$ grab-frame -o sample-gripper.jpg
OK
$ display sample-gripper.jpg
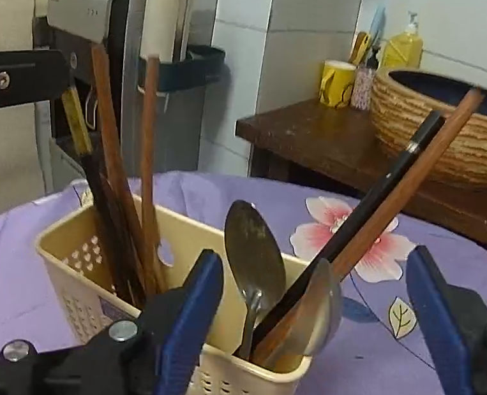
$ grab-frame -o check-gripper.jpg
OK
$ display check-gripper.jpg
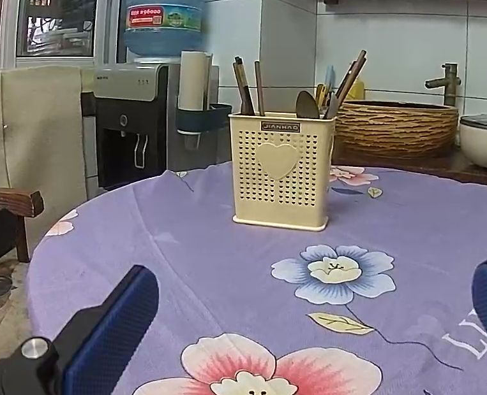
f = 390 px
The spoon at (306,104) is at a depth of 54 cm.
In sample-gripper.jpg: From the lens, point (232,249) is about 18 cm away.
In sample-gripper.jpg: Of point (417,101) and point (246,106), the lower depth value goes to point (417,101).
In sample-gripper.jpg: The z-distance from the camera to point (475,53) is 83 cm.
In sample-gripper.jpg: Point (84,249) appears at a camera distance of 21 cm.
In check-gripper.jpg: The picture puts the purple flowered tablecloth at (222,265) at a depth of 44 cm.
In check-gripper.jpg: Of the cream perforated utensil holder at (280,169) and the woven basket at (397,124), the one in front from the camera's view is the cream perforated utensil holder.
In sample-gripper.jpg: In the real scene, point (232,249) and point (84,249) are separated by 9 cm, point to point.
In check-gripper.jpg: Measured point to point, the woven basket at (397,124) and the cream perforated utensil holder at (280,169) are 57 cm apart.
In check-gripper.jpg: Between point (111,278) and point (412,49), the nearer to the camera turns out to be point (111,278).
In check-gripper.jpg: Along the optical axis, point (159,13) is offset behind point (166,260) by 62 cm.
